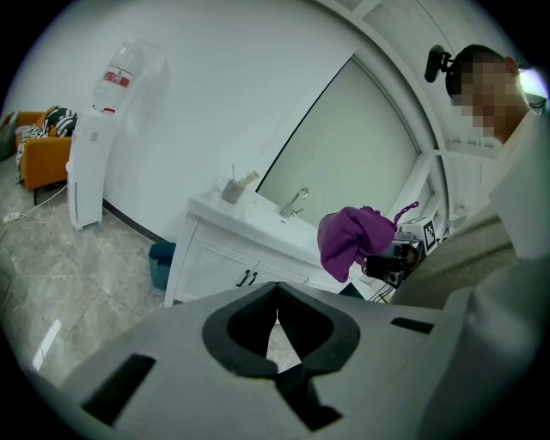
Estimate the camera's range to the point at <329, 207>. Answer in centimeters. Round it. 123cm.
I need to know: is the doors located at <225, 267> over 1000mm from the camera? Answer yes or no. No.
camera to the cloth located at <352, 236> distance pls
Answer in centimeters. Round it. 19cm.
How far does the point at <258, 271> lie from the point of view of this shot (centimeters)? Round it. 57cm.
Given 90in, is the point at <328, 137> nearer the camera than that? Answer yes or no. Yes.
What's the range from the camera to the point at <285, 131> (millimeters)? 834mm.
